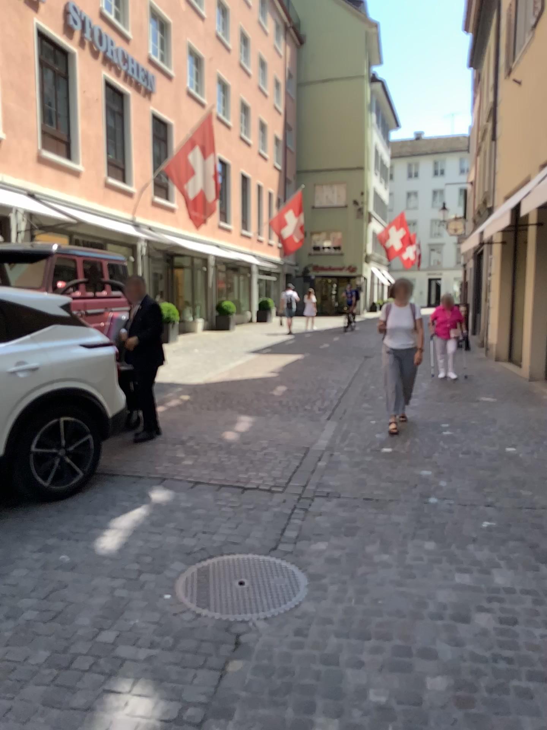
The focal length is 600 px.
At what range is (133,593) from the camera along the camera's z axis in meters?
3.08

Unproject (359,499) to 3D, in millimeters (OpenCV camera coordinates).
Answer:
(636, 1026, 4508)

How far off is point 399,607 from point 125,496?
231cm

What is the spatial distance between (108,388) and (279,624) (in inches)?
106

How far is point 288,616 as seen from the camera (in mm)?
2908

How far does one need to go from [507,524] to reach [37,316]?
372cm

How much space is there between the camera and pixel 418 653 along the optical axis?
8.44 ft

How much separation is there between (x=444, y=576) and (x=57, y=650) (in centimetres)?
199

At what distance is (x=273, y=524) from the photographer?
4039mm

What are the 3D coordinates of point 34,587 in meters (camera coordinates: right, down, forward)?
(-1.26, 1.17, 3.12)

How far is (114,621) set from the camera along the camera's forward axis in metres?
2.81

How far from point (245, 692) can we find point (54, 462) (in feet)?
8.67

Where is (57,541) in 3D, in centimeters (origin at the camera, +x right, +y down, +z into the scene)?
(-134, 110, 367)

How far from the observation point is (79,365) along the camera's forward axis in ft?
14.9

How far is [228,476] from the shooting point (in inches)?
195

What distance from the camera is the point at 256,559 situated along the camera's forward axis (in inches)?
138

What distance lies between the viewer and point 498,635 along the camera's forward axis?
8.80 feet
